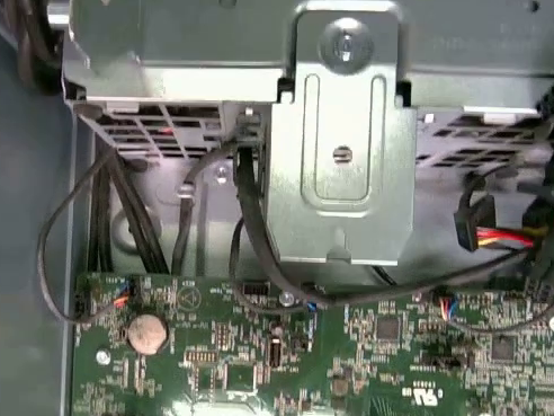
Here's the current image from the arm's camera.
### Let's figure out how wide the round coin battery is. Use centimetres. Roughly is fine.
2 cm

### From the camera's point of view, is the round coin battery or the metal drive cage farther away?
the round coin battery

